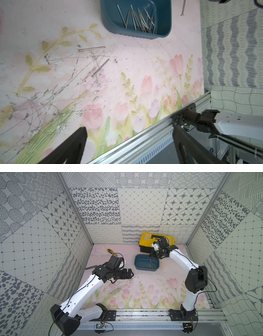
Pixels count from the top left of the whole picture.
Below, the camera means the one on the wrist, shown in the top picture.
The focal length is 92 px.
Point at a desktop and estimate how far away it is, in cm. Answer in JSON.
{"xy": [142, 64], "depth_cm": 35.6}
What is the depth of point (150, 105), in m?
0.39
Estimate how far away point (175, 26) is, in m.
0.44
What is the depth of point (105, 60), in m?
0.29
